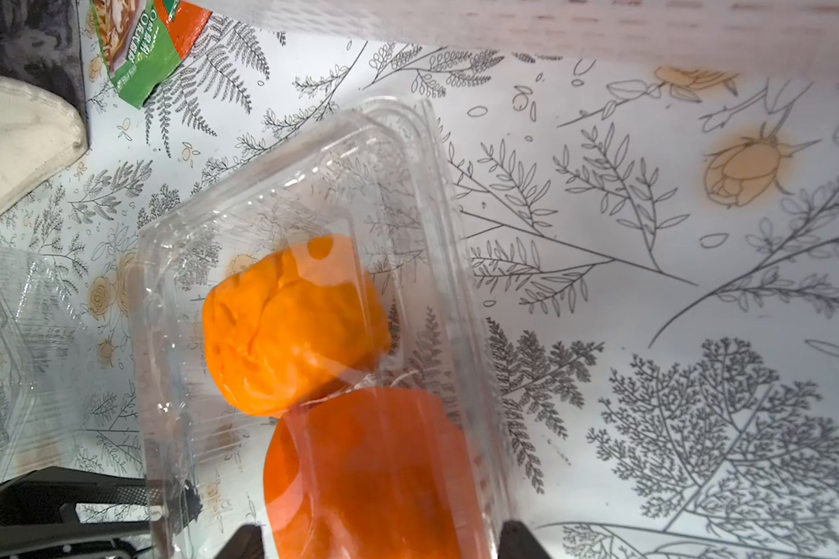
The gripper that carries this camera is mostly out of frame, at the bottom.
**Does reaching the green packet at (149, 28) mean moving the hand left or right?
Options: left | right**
left

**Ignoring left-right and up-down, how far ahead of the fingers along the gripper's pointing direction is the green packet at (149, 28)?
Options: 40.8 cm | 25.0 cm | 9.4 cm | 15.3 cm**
25.0 cm

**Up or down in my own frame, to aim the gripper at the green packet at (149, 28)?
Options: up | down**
up

